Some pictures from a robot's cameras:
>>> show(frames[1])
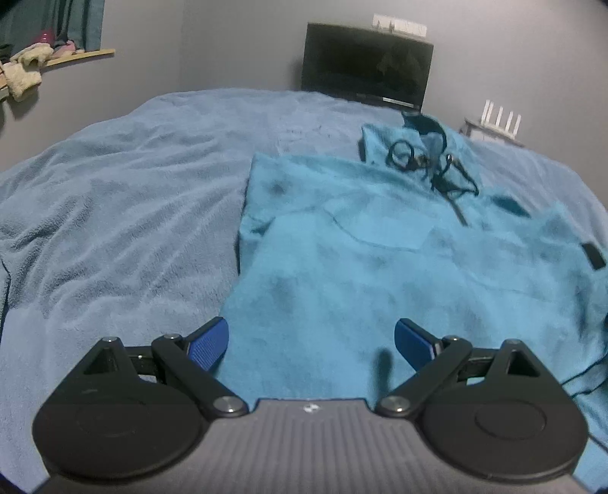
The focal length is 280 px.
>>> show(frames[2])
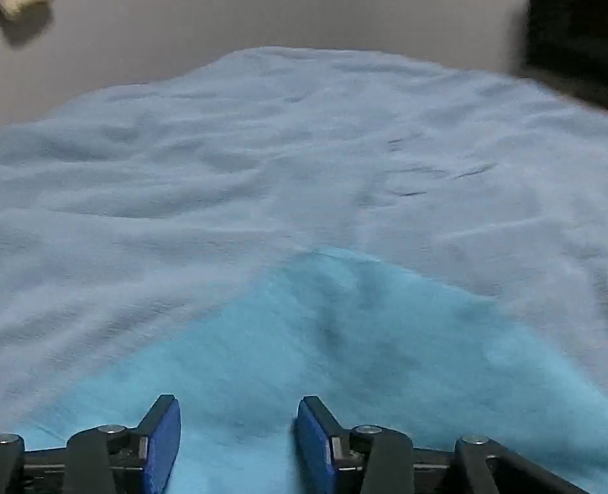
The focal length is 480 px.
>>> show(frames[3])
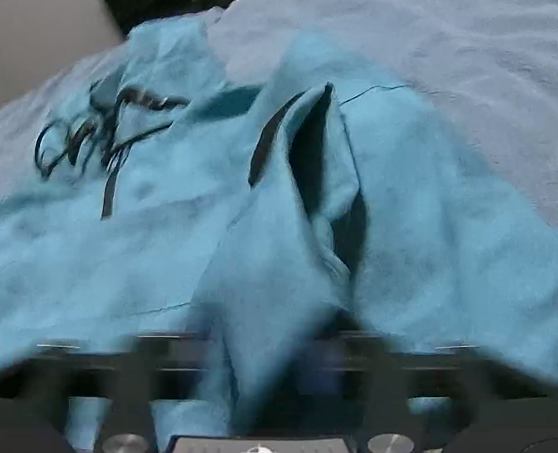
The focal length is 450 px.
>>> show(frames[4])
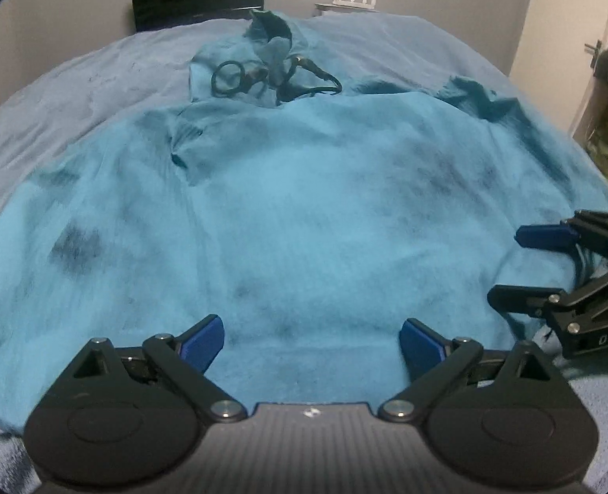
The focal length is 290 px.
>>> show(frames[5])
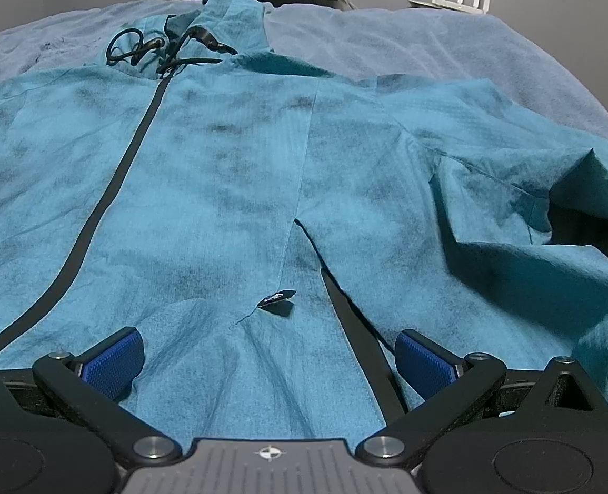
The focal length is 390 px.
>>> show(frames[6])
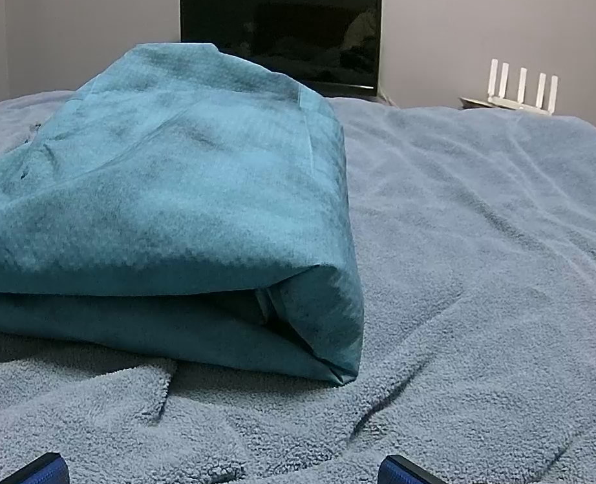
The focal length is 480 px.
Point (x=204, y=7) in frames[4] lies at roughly 1167 millimeters from the camera.
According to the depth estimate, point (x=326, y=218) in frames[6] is 308 millimeters from the camera.
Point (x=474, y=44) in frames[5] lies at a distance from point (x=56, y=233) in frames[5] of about 690 millimeters.
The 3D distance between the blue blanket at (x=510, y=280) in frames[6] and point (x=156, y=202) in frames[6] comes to 283 millimeters.
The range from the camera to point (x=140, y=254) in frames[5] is 256 millimeters.
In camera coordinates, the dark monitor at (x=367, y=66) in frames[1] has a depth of 1396 millimeters.
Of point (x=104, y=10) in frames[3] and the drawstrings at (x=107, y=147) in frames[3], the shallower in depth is the drawstrings at (x=107, y=147) in frames[3].
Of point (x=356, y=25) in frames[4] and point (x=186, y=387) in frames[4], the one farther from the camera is point (x=356, y=25) in frames[4].
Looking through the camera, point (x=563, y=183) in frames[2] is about 462 millimeters away.
